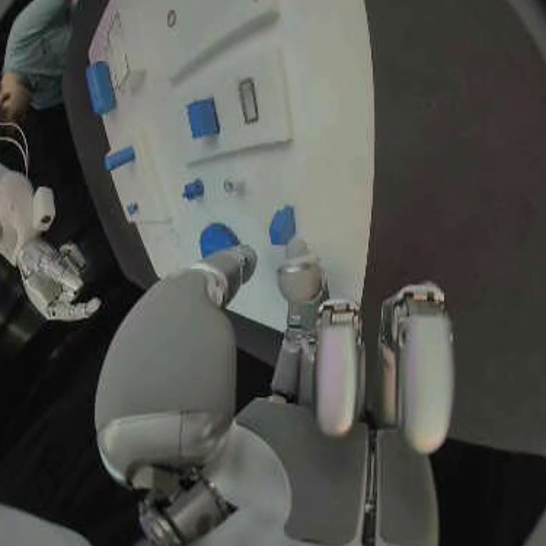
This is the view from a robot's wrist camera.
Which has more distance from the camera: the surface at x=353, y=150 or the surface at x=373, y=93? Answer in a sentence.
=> The surface at x=353, y=150 is further.
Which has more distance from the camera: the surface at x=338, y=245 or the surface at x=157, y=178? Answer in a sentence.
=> The surface at x=157, y=178 is further.
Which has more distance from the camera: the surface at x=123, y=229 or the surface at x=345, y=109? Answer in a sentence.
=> The surface at x=123, y=229 is further.
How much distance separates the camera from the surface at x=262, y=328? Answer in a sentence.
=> It's 258 mm away.
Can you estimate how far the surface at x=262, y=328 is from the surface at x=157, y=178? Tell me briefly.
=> Straight line: 204 mm.
